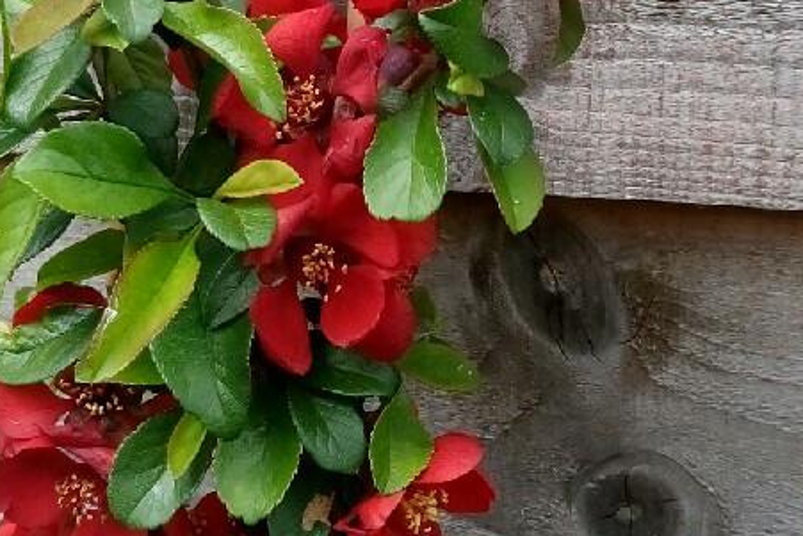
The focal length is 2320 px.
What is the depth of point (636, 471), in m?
0.706
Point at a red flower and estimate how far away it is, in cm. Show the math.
Position in the image: (335, 269)
Opposite edges: (312, 145), (344, 346)
Span in pixels = √((344 - 312)² + (346 - 145)²) = 204 px
Real span ≈ 4.8 cm
Distance from the camera = focal length × real span / span in pixels = 2320 × 4.8 / 204 = 54.6 cm
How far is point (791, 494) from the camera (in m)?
0.696
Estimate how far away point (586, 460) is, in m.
0.710
